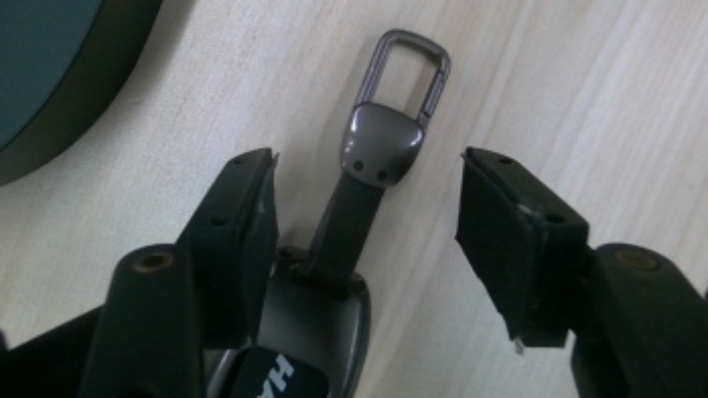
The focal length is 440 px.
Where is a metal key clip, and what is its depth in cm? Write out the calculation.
Location: (384, 135)
Endpoints: (365, 181), (421, 37)
Size in the image = √((421 − 365)² + (181 − 37)²) = 155 px
Real size ≈ 4.3 cm
Depth = focal length × real size ÷ size in the image = 440 × 4.3 ÷ 155 = 12.2 cm
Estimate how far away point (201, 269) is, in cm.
6.8
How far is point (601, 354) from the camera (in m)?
0.064
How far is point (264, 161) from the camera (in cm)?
9.2
